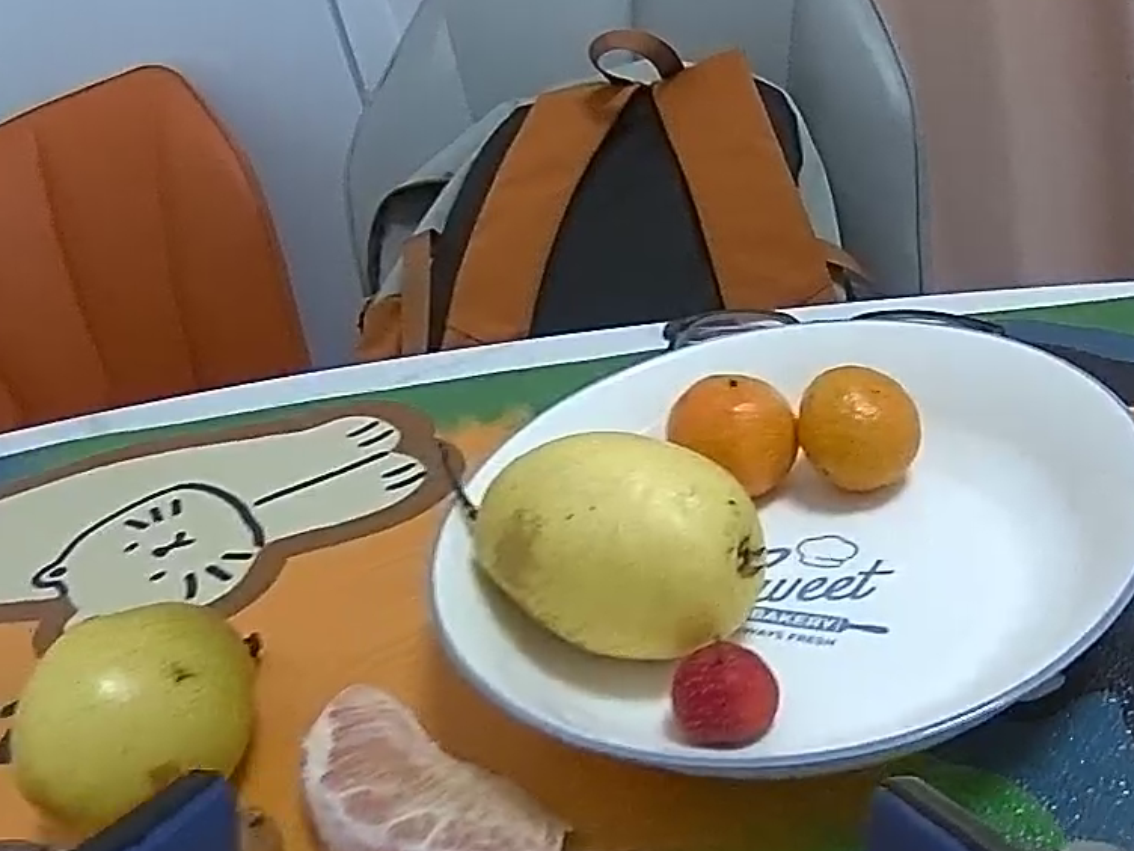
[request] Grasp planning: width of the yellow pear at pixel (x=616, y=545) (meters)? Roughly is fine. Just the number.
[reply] 0.08
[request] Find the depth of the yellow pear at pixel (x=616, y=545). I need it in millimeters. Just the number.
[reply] 279
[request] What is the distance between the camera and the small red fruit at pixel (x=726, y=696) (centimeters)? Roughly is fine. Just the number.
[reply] 27
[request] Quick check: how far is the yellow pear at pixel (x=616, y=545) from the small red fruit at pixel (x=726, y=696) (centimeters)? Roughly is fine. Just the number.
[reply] 5
